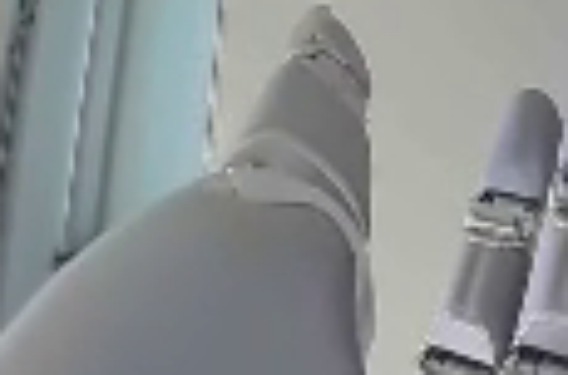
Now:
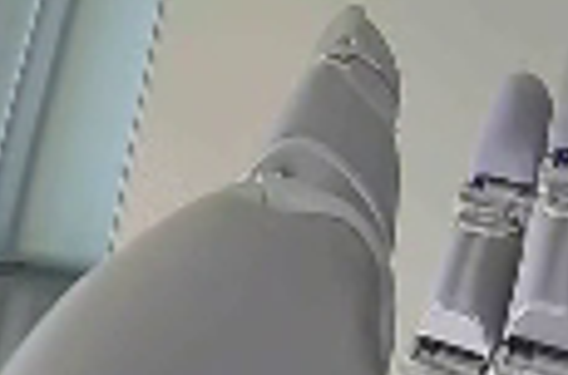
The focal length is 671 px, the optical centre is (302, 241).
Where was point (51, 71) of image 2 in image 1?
[119, 58]
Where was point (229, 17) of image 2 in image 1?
out of view
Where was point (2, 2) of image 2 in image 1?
out of view
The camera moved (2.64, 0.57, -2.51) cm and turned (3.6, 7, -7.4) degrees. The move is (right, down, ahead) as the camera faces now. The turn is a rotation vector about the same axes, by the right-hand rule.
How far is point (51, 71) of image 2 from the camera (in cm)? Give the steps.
Same point in image 1: (119, 58)
Lens distortion: too large to triangulate
Depth by eye ≈ 203.9 cm
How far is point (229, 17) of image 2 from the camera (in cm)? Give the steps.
Same point in image 1: out of view, so can't triangulate
Depth by eye ≈ 120.6 cm
